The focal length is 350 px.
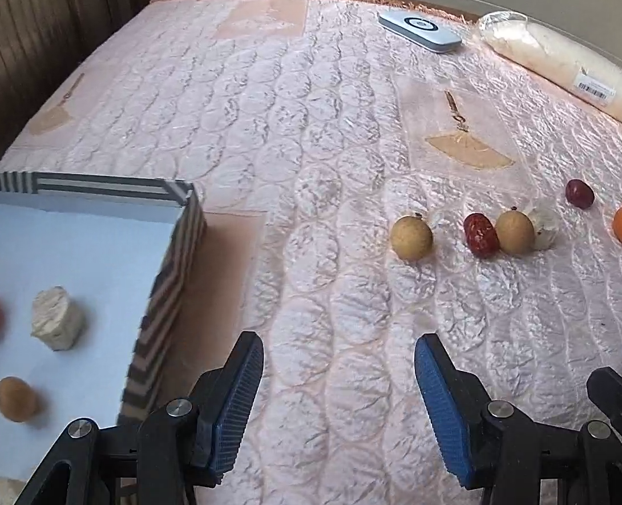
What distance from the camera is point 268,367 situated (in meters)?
0.157

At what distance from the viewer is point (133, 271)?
0.581 feet

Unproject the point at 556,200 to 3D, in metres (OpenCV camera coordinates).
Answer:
(0.190, -0.042, 0.225)

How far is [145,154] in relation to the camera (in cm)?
22.8

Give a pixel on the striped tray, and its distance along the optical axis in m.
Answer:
[170,278], 0.150 m

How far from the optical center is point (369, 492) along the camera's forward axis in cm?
12.6

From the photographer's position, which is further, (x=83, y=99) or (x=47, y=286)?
(x=83, y=99)

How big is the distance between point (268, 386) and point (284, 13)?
0.417 m

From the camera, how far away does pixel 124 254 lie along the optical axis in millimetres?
183

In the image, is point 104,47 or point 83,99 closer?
point 83,99

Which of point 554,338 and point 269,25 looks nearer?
point 554,338

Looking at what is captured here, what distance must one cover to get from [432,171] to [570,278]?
0.401 feet

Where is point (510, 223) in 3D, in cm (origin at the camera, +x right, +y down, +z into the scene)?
(11.5, -1.7, 18.1)

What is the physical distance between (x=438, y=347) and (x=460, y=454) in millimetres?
43

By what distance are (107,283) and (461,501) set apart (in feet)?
0.698

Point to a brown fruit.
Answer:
(15,399)

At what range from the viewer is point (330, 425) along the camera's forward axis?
0.471 feet

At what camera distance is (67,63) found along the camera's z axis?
409mm

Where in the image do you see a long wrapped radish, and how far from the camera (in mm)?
(570,68), 291 mm

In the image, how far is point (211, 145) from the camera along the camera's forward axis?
232 millimetres
